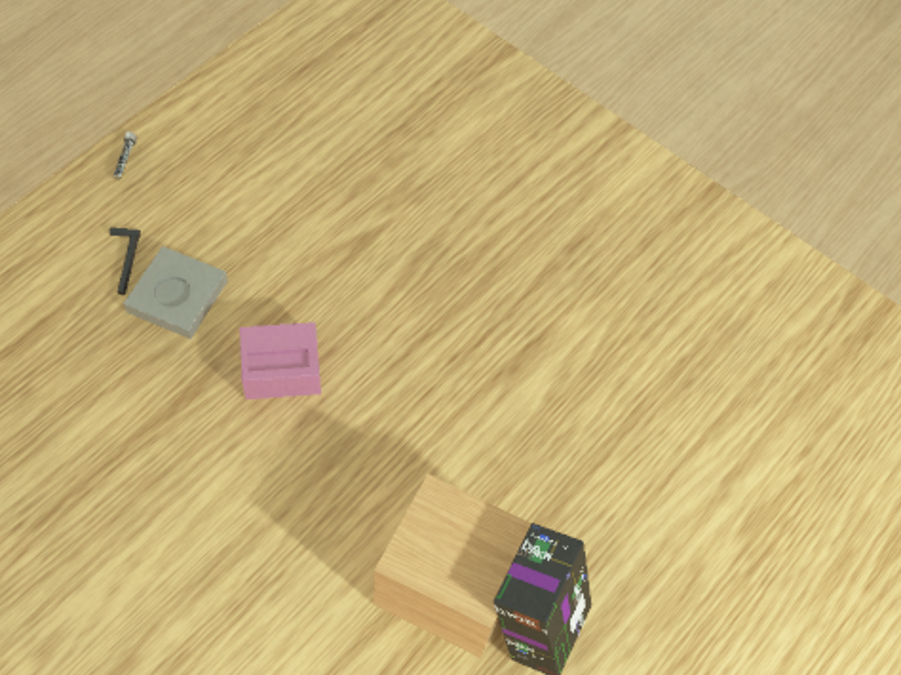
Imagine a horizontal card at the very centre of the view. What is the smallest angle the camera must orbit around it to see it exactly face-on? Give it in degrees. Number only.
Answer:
32
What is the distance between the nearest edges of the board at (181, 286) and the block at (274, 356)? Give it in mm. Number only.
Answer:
48
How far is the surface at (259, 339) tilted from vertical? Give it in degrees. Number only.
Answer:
90
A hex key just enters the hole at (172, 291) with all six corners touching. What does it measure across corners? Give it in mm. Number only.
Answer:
34
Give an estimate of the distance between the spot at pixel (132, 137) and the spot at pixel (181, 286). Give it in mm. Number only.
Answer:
187
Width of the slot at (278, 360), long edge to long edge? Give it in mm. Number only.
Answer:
19
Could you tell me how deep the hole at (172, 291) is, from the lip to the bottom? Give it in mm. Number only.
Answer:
5
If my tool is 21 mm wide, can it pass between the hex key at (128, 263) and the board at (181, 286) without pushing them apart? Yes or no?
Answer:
No
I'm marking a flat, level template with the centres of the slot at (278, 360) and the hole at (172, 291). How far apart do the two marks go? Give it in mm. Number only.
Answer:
133
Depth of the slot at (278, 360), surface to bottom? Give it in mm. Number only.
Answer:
6
